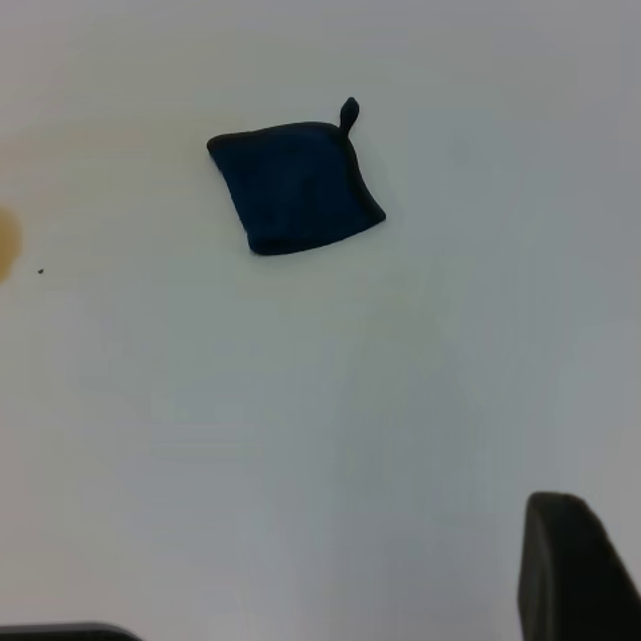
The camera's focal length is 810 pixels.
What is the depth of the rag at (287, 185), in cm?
62.5
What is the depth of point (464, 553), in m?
0.472
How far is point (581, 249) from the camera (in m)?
0.588
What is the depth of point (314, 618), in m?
0.453
